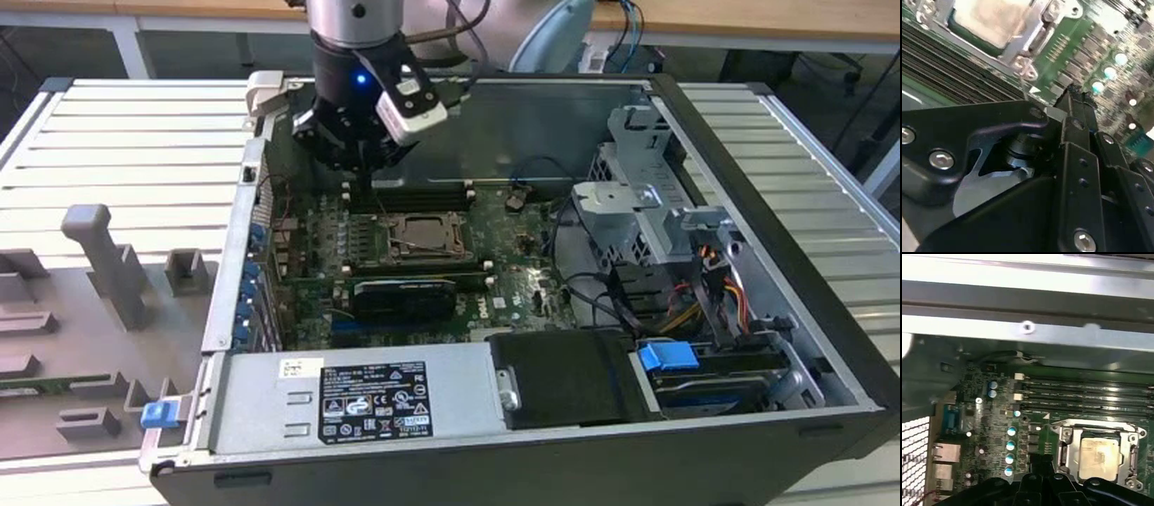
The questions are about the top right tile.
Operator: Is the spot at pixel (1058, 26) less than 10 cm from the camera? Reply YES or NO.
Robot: NO
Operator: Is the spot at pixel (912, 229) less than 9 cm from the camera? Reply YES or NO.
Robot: YES
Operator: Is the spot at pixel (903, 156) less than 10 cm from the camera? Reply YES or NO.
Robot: YES
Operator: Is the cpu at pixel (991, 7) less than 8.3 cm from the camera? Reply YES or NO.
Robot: NO
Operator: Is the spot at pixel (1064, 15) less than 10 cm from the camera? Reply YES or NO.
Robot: NO
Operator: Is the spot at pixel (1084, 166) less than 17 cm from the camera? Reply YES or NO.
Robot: YES
